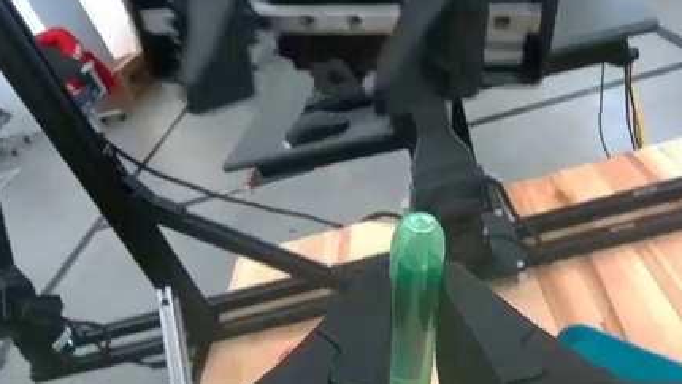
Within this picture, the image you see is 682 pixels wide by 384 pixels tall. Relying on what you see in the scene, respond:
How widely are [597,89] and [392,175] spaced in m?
1.169

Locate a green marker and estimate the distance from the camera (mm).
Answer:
(413, 305), 98 mm

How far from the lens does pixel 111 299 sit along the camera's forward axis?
8.579 ft

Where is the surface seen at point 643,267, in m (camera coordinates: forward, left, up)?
(0.554, -0.336, -0.084)

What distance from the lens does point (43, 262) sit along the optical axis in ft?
10.470

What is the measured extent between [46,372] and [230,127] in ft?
11.283

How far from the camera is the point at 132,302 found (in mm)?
2518

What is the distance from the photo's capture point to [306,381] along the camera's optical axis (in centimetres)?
6.0

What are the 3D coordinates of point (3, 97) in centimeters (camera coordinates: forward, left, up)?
(536.7, 344.4, 96.6)

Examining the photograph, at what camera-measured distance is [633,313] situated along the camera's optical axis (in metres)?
0.512

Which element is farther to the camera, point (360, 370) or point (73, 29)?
point (73, 29)

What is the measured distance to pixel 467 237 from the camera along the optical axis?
597mm

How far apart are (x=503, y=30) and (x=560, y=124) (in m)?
2.496

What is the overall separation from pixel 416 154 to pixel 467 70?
1.174 ft

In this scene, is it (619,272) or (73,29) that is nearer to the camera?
(619,272)

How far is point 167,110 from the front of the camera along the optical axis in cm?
505.9

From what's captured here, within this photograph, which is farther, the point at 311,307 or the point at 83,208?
the point at 83,208

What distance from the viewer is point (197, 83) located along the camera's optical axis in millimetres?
169
